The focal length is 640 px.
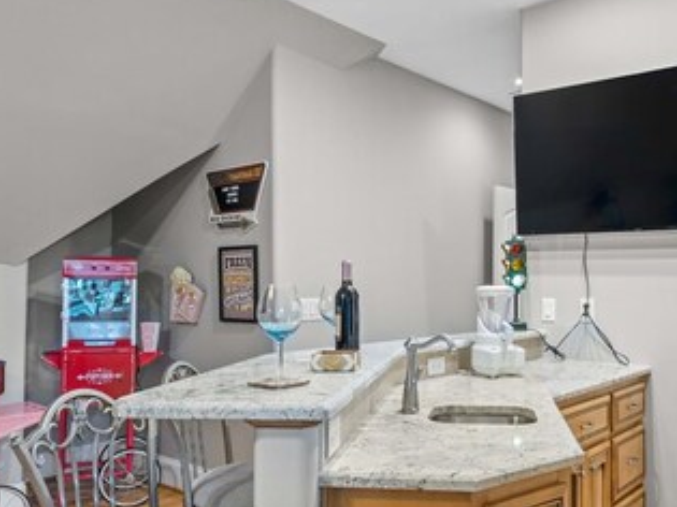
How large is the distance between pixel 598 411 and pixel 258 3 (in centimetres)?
264

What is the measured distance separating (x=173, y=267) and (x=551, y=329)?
2.56m

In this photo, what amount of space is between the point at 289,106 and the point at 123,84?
87 cm

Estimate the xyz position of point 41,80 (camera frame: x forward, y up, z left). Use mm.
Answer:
(3248, 795, 1354)

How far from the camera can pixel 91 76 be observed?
3366 millimetres

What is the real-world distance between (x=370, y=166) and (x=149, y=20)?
1.57m

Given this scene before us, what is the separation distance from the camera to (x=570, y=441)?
1.61 m

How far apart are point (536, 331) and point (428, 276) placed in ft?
4.87

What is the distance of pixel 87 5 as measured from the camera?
3.07 m

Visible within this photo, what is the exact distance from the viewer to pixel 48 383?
15.0 feet

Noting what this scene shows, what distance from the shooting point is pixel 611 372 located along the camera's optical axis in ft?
8.84

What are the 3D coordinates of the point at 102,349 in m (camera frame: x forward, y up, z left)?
(4.01, -0.58, 1.38)

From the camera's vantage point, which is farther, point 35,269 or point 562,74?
point 35,269

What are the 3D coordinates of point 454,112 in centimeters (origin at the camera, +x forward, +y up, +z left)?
(499, 109, -92)

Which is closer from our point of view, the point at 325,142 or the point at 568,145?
the point at 568,145

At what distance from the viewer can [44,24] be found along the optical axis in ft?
9.96

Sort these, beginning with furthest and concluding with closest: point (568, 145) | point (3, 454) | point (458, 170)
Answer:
point (458, 170) > point (3, 454) > point (568, 145)

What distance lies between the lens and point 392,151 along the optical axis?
174 inches

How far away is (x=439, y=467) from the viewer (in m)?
1.44

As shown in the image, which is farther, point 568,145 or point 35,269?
point 35,269

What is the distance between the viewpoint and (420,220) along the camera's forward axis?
4.60 m

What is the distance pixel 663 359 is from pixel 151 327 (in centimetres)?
316

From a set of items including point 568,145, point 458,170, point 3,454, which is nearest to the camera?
point 568,145
